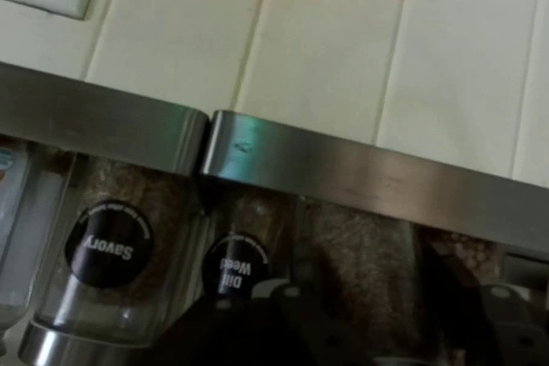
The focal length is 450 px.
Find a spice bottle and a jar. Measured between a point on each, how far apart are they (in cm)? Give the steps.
Spice bottle: pixel (363, 241), depth ≈ 15.7 cm
Jar: pixel (98, 320), depth ≈ 15.6 cm
Difference across the image ≈ 9.7 cm
Depth difference = 15.7 - 15.6 = 0.1 cm
Straight-line distance = sqrt(difference across the image^2 + depth difference^2) = sqrt(9.7^2 + 0.1^2) = 9.7 cm
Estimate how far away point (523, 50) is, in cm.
27.5
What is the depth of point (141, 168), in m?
0.165
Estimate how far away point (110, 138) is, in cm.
15.4
